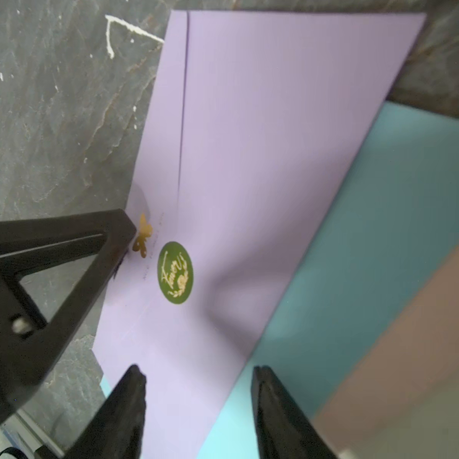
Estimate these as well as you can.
the lilac envelope at column 265, row 139 forward separation from the gripper tips along the tool axis - 1.8 inches.
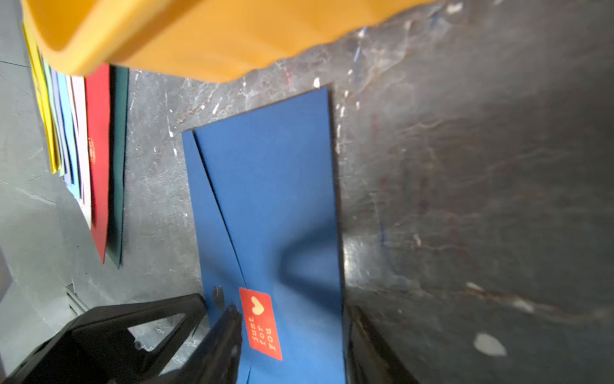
the red seal forward separation from the gripper tips along the tool axis - 0.8 inches.
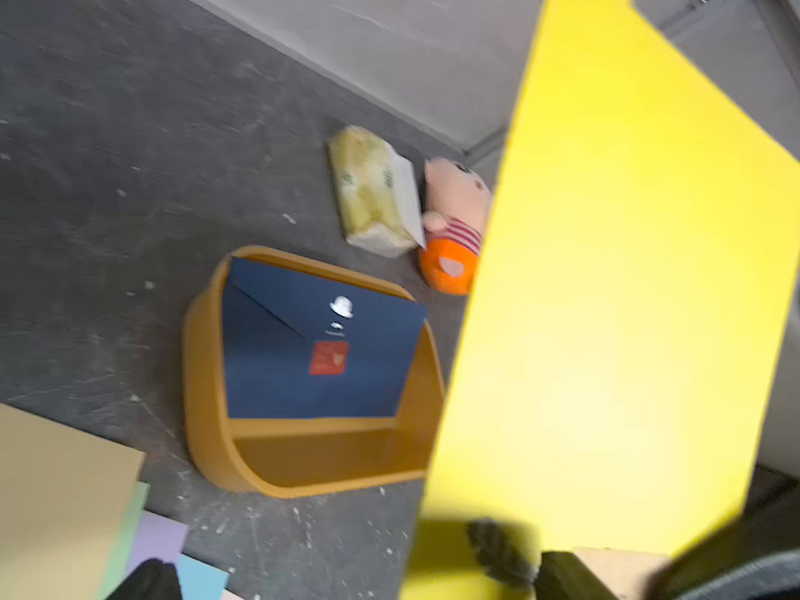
the navy envelope forward separation from the gripper tips along the tool axis - 10.7 inches.
